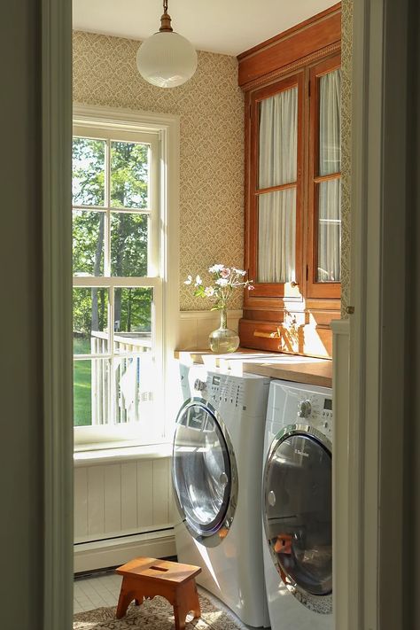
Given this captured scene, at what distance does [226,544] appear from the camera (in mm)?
3215

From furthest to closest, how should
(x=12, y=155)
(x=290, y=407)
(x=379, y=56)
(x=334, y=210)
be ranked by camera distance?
(x=334, y=210)
(x=290, y=407)
(x=379, y=56)
(x=12, y=155)

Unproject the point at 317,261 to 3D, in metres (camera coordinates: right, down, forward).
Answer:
(0.53, -0.26, 3.66)

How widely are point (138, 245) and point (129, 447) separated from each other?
42.4 inches

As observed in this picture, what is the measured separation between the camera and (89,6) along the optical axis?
345 cm

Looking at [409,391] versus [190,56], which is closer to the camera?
[409,391]

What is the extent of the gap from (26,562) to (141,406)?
263 centimetres

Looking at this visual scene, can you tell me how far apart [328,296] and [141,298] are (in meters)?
1.04

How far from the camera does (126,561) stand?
374 cm

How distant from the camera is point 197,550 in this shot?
3.49 metres

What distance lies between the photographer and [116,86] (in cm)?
386

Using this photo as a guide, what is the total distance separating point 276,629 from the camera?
2.88 m

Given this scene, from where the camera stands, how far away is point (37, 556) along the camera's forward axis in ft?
4.61

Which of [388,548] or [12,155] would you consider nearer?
[12,155]

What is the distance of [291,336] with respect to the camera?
3.83 m

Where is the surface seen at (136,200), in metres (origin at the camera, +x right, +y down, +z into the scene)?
(-0.39, -0.62, 4.02)

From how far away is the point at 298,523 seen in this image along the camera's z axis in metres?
2.74

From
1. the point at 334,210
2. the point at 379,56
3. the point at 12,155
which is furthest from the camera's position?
the point at 334,210

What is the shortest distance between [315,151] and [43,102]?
244cm

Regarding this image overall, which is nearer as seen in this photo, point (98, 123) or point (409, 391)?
point (409, 391)

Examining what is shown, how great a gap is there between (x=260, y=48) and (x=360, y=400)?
2670 millimetres

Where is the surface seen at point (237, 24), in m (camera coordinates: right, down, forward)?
(0.14, -1.43, 3.67)

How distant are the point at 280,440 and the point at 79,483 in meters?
1.27
